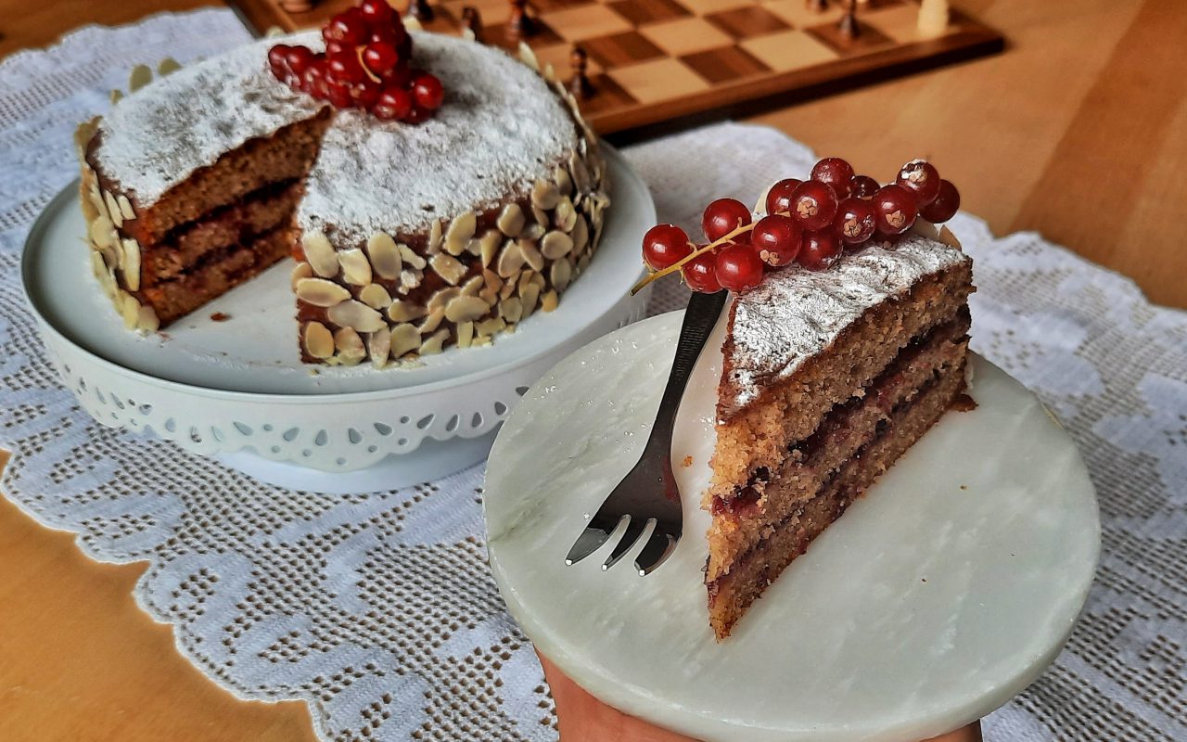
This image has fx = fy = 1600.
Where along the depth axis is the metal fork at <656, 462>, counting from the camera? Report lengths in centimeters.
42.8cm
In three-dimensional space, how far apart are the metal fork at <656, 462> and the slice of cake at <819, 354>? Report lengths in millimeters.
53mm
